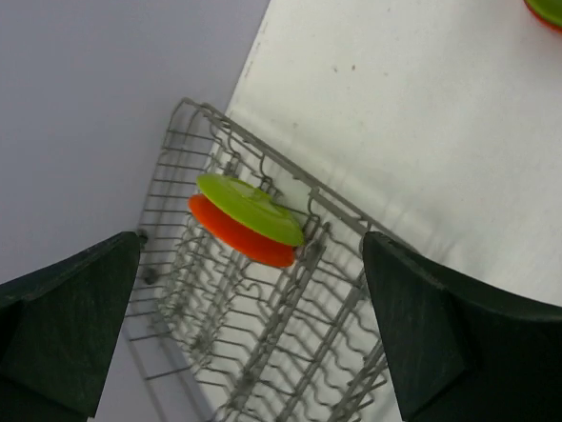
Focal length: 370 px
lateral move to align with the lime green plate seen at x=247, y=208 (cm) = left 1
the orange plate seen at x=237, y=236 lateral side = left
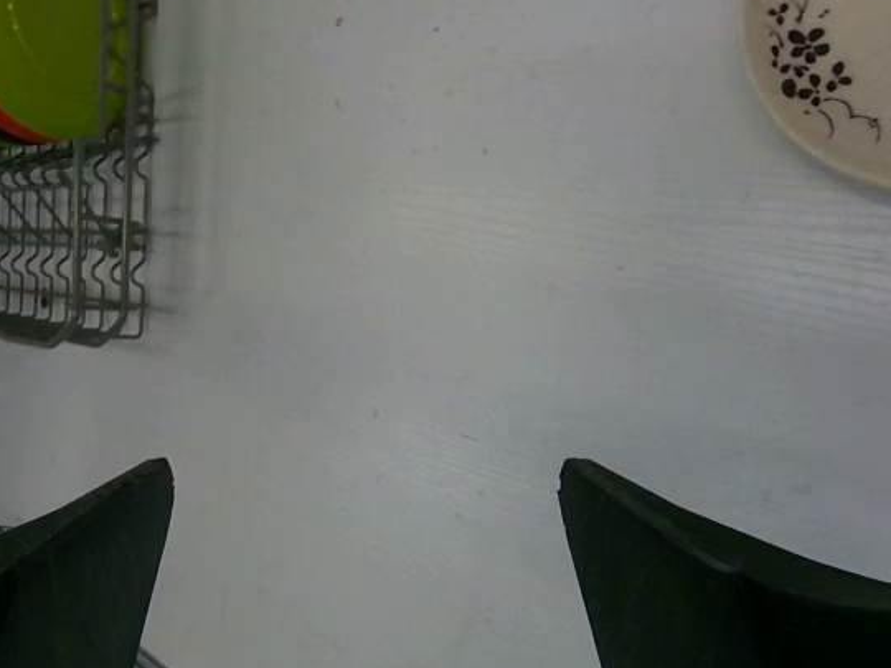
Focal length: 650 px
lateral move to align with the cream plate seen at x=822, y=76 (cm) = right 17
